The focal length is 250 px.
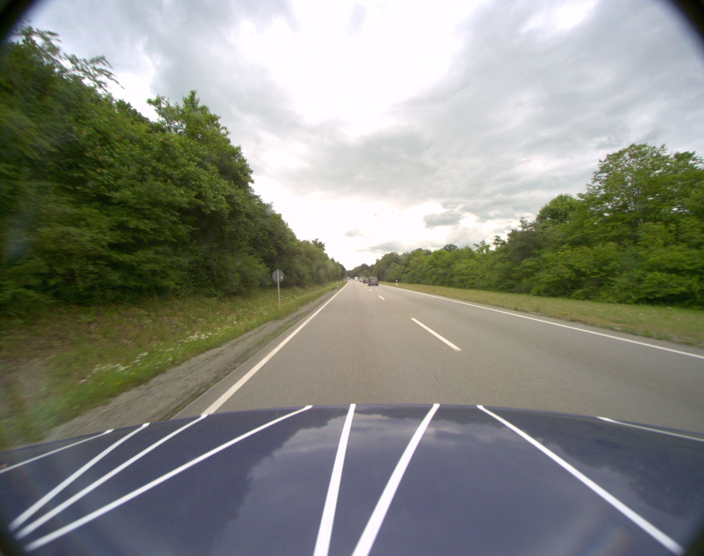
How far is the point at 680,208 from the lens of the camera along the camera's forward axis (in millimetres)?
19047

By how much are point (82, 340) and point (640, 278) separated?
25.9 metres

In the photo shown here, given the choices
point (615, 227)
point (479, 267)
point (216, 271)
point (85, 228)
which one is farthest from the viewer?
point (479, 267)

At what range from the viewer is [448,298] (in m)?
17.5

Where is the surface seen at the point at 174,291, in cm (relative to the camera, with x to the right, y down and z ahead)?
(-622, 36, 859)

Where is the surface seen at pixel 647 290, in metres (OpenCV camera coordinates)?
(17.06, 0.56, 14.35)

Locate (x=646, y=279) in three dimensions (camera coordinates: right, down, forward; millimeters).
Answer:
(16656, -87, 14044)

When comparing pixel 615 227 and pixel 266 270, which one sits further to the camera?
pixel 615 227

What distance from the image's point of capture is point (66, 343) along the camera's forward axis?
564 centimetres

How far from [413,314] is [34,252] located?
11223mm

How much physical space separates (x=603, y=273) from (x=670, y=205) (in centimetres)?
620

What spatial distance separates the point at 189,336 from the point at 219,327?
1.69 m

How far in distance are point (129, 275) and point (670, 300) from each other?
26.8m

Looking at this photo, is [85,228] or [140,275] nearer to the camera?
[85,228]

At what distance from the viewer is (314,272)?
3587cm

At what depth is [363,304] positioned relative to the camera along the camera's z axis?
1502cm

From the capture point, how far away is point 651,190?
1833 centimetres

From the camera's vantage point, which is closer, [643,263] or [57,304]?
[57,304]

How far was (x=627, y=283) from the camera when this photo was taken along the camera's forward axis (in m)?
15.6

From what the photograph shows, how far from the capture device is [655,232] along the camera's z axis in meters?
15.4

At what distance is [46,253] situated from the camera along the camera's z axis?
5.67m

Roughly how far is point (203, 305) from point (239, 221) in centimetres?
427

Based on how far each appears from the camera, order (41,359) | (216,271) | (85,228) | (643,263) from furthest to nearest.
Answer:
(643,263)
(216,271)
(85,228)
(41,359)
